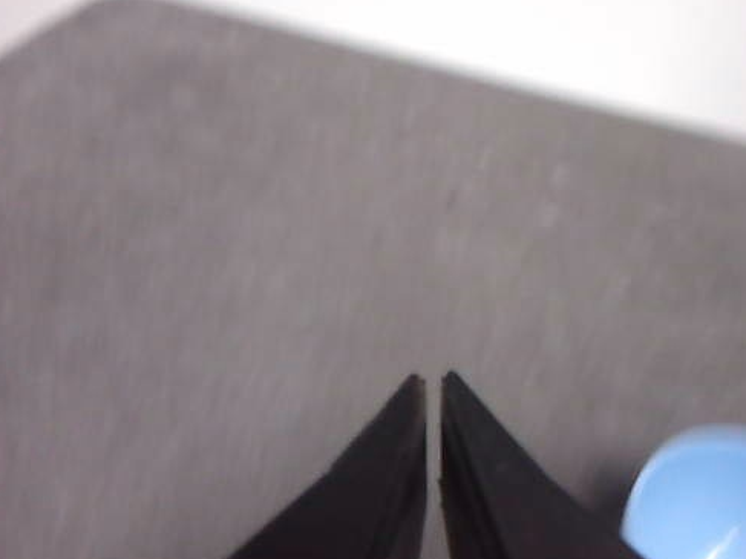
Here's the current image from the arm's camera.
[request] I'm trying to aim at the blue bowl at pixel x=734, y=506 — tell me the sideways and up/down shift. Answer in cm. Roughly is fine.
[reply] right: 12 cm and down: 14 cm
[request] remaining TCP advance to the blue bowl? Answer in cm. Roughly is fine.
[reply] 12 cm
